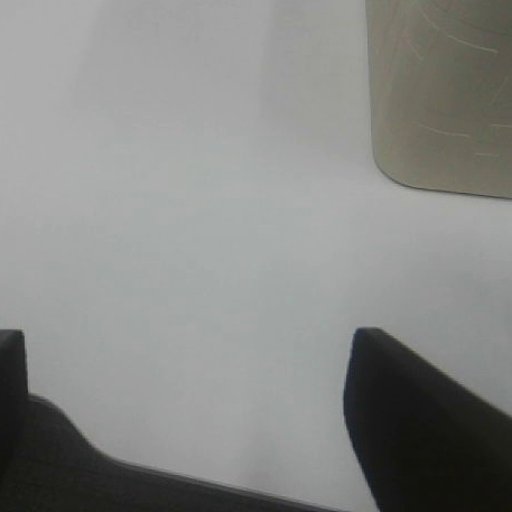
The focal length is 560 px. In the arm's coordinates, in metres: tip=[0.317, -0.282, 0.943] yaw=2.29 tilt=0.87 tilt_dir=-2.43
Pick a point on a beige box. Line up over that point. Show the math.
Beige box: at (455, 75)
Going straight down, the gripper lands at: (172, 469)
Error right in the image ~ 0.155 m
Error up in the image ~ 0.192 m
Image right, in the arm's axes = (cos(yaw), sin(yaw)) = (cos(2.29), sin(2.29)) = (-0.659, 0.752)
Image up, in the arm's axes = (-sin(yaw), cos(yaw)) = (-0.752, -0.659)
Move = error right * image right + error up * image up = 0.155 * (-0.659, 0.752) + 0.192 * (-0.752, -0.659) = (-0.247, -0.010) m
Target = tip + move = (0.317, -0.282) + (-0.247, -0.010) = (0.070, -0.292) m
Length of the move = sqrt((-0.247)**2 + (-0.010)**2) = 0.247 m
Lined up to begin with (within 0.02 m)? 0.247 >= 0.02, so no
